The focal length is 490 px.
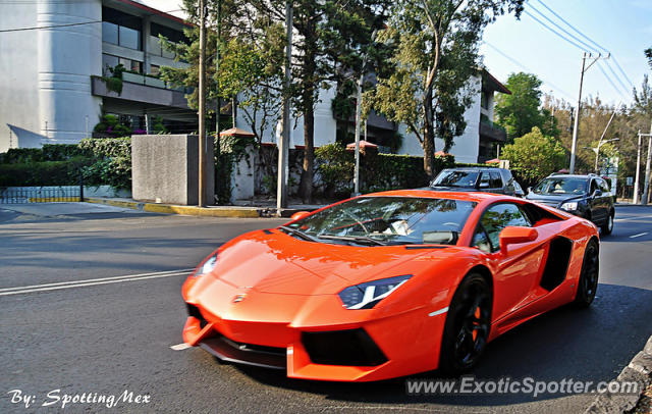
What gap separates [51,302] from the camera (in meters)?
4.79

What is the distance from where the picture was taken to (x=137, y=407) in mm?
2707

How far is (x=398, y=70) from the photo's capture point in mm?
23047

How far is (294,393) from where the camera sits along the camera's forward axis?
2.89m

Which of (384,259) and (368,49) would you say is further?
(368,49)

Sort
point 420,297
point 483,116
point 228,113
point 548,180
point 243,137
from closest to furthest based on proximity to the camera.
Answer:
point 420,297
point 548,180
point 243,137
point 228,113
point 483,116

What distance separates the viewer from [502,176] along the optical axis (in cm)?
1313

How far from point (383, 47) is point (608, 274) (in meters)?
15.6

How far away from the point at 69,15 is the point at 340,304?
31.2m

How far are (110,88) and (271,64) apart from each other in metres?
17.5

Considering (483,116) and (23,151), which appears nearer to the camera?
(23,151)

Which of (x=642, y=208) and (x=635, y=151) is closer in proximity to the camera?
(x=642, y=208)

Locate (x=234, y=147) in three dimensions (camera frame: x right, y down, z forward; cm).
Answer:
(-338, -221, 1816)

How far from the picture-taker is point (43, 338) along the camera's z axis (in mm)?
3760

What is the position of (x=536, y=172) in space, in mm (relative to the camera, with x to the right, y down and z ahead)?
(17610, -2857, 41000)

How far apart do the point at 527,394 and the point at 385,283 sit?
1.18 m

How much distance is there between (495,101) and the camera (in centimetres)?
7106

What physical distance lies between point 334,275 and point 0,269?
210 inches

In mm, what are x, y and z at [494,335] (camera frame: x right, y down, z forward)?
(1255, 959, 3645)

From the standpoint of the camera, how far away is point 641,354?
11.3ft

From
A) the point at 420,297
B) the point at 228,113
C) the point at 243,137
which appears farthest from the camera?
the point at 228,113

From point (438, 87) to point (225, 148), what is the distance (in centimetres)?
1177

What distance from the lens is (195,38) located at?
67.7ft
